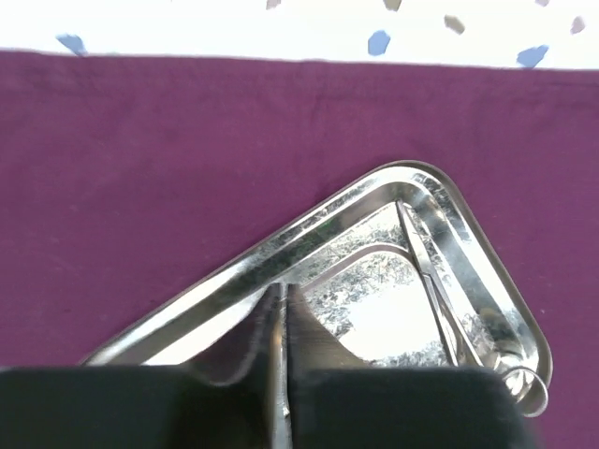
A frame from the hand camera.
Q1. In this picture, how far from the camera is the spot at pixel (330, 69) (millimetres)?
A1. That's 197mm.

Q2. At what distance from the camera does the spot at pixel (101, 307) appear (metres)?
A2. Estimated at 0.203m.

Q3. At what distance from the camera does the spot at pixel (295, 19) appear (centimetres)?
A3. Close to 19.6cm.

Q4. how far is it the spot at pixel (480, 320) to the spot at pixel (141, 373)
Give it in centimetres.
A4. My estimate is 21.5cm.

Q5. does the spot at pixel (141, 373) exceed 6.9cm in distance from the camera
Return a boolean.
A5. False

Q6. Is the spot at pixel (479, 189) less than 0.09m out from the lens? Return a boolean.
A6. False

